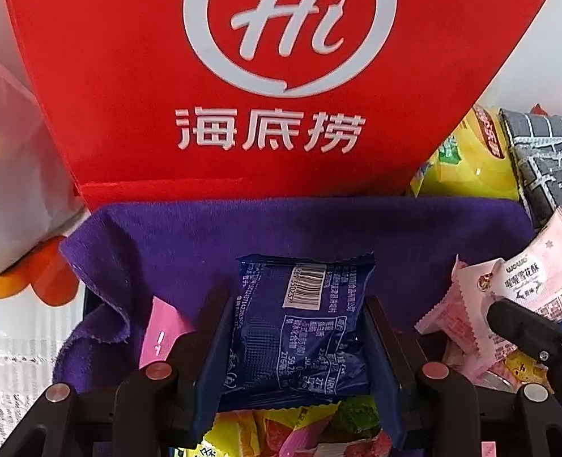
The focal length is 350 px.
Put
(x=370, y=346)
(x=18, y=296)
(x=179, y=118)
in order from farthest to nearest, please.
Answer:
(x=18, y=296)
(x=179, y=118)
(x=370, y=346)

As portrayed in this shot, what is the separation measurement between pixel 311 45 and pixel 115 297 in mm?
158

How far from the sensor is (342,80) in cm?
14.5

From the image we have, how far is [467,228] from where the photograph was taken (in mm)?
248

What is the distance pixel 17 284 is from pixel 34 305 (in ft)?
0.07

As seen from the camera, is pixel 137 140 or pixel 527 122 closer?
pixel 137 140

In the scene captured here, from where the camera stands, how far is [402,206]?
23.0 cm

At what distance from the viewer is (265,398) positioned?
0.335 feet

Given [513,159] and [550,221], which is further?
[513,159]

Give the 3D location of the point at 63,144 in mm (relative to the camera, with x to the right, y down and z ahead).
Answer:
(-111, -41, 148)

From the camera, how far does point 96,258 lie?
0.567 feet

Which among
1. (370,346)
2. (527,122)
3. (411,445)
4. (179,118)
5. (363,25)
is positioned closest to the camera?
(411,445)

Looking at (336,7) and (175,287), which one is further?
(175,287)

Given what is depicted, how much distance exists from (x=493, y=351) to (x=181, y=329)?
0.15 meters

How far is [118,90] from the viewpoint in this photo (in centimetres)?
13.0

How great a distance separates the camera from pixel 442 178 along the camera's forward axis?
24.9 cm

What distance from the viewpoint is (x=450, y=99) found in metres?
0.16

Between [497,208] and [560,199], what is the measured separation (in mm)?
64

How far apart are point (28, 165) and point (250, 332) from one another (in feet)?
0.55

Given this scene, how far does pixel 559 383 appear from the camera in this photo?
3.66 inches

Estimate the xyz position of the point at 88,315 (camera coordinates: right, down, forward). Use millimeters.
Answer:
(-99, 45, 156)

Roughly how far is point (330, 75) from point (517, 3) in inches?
3.81

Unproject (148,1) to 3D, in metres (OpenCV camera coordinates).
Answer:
(-0.048, -0.080, 0.098)
